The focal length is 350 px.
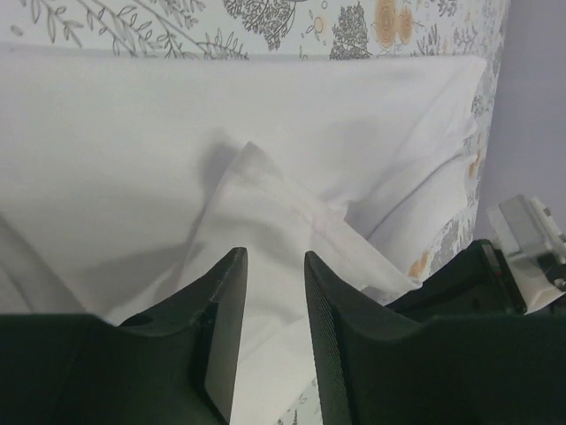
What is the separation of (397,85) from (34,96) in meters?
0.290

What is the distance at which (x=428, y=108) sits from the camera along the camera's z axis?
38.7 centimetres

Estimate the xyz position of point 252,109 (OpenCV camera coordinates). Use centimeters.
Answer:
(-1.3, -5.7, 18.5)

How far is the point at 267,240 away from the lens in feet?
0.663

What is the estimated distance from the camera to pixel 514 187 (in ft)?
2.314

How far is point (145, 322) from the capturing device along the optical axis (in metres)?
0.072

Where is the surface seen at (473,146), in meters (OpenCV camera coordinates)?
(0.342, -0.120, 0.595)

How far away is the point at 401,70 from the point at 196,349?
0.328 metres

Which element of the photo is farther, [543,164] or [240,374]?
[543,164]

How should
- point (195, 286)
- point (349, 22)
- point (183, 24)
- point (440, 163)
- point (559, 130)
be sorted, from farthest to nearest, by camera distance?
point (559, 130)
point (440, 163)
point (349, 22)
point (183, 24)
point (195, 286)

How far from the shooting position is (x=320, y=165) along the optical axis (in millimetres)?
244

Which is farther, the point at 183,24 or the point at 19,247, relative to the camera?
the point at 183,24

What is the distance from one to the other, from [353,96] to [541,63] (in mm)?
597

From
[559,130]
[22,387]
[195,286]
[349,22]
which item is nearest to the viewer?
[22,387]

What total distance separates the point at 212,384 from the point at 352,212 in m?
0.235

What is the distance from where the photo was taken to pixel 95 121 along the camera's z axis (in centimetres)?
12.7

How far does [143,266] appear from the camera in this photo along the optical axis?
15.3cm

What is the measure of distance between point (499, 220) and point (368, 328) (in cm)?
20.1

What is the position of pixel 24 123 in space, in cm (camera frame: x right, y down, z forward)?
(-8.1, -3.0, 11.1)

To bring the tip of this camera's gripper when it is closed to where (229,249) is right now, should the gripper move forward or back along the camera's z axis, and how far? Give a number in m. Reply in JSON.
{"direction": "forward", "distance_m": 0.041}

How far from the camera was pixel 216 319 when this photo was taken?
0.257 feet

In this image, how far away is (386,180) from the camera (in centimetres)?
33.6

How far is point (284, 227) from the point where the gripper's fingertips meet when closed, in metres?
0.056

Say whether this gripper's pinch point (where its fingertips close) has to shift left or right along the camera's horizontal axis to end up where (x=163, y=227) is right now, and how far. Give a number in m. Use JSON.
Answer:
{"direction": "left", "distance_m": 0.050}

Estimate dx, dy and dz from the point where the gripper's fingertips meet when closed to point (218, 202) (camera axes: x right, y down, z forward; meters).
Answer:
(-0.028, -0.025, 0.029)

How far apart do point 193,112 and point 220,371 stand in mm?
115

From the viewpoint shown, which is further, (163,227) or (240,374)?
(240,374)
